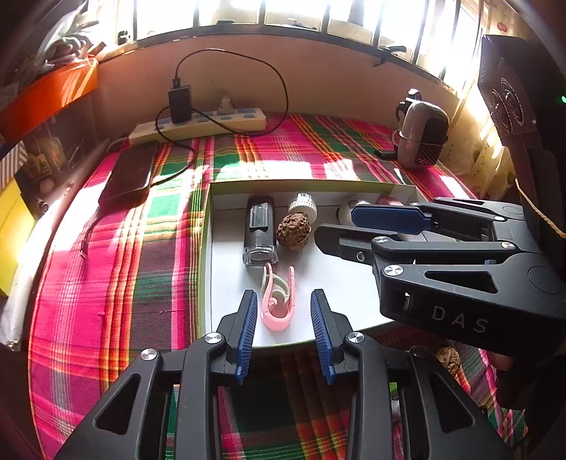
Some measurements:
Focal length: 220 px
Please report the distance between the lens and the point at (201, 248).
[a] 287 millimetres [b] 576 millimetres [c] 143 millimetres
c

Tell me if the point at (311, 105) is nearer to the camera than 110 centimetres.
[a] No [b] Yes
b

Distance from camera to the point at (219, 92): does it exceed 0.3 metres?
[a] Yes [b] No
a

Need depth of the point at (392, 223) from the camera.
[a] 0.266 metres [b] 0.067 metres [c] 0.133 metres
c

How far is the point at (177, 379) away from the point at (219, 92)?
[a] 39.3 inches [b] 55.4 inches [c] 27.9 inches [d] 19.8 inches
d

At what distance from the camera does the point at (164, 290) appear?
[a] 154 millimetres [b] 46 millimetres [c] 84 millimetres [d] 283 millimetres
a

